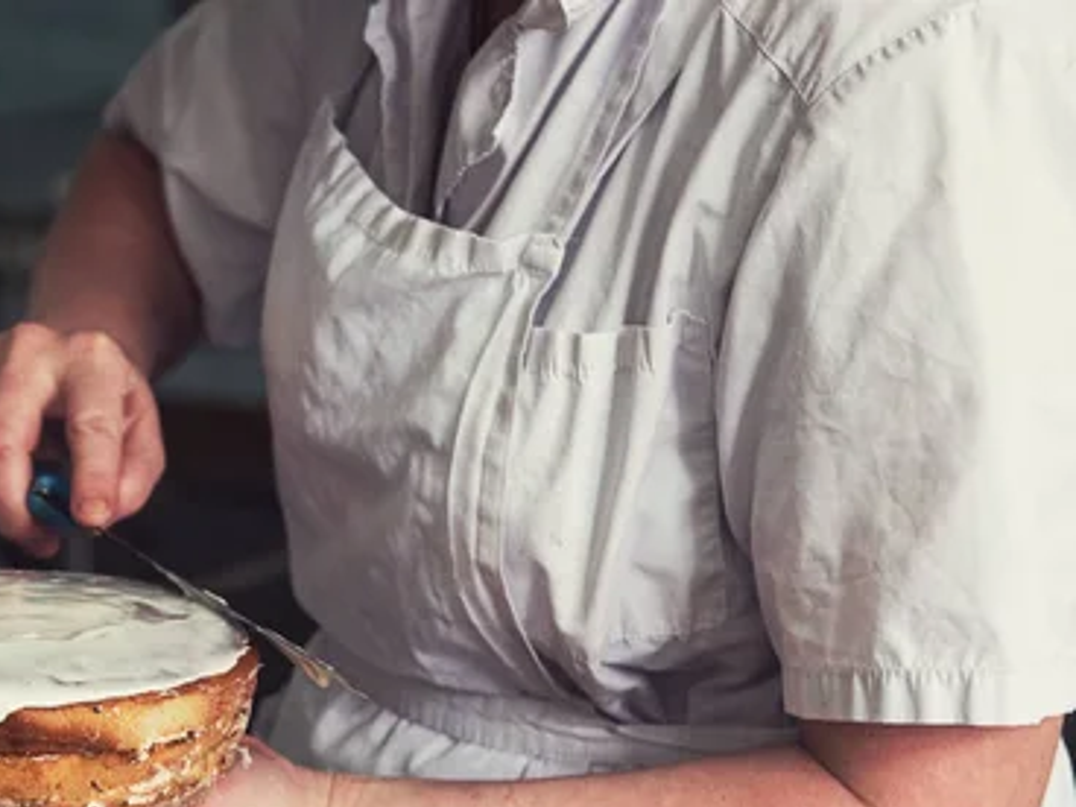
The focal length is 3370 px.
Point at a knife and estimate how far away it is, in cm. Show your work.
Position in the image: (65, 521)
Opposite edges: (30, 486), (361, 697)
Size in pixels = sqrt((361 - 30)^2 + (697 - 486)^2) = 393 px
Physical size: about 20.1 cm
Distance = focal length * physical size / size in pixels = 3370 * 20.1 / 393 = 172.4 cm
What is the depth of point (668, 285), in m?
1.60
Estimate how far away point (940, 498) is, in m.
1.50
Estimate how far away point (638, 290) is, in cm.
162.2
